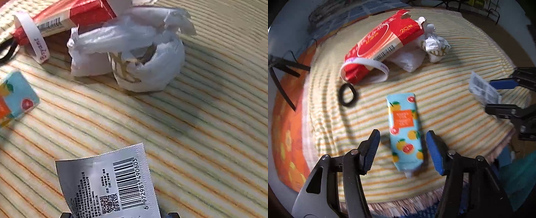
please estimate depth for the striped cloth @ (253, 135)
Measure in millimetres. Digits only.
150
Tell me how far into the scene the point at (156, 59) sits, measured from the camera. Measure in millimetres. Digits only.
145
Compute the depth of the point at (204, 112) in camera coordinates. Measure in millimetres. Digits only.
162
is the point at (50, 9) more distant from the lens than the point at (168, 207)
Yes or no?
Yes
Quick one: depth of the point at (36, 31) (millimetres)? Digits only.
182
The point at (93, 180) — depth (millimetres)? Digits only.
113
